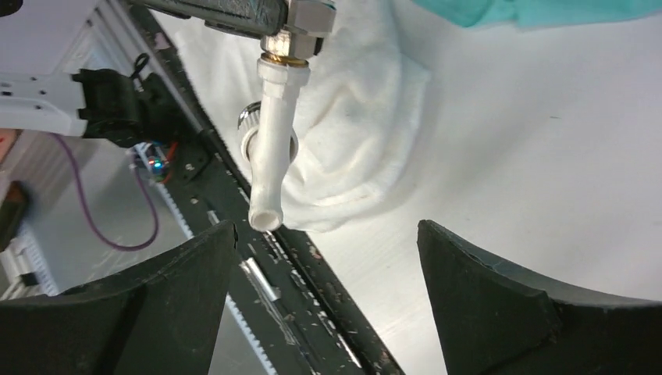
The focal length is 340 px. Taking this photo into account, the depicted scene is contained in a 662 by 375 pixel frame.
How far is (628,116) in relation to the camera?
32.4 centimetres

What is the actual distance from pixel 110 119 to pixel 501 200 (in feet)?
1.543

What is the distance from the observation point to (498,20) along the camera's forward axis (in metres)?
0.366

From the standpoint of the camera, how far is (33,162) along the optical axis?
697 millimetres

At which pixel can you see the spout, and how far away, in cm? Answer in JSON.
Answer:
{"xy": [273, 156], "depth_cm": 18.6}

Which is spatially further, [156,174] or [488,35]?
[156,174]

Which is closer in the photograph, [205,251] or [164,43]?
[205,251]

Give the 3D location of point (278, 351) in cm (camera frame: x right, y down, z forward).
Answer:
(-7.0, 22.3, 46.0)

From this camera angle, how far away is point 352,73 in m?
0.339

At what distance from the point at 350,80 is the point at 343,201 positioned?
131 mm

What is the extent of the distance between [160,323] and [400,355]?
0.382 m

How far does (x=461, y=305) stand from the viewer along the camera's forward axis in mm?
101

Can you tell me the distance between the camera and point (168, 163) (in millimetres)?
538

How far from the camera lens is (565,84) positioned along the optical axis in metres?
0.344

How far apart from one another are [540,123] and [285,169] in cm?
29.8

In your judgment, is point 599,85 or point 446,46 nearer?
point 599,85

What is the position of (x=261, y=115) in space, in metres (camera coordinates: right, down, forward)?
(-0.037, -0.039, 0.181)

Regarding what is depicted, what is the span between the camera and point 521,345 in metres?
0.070
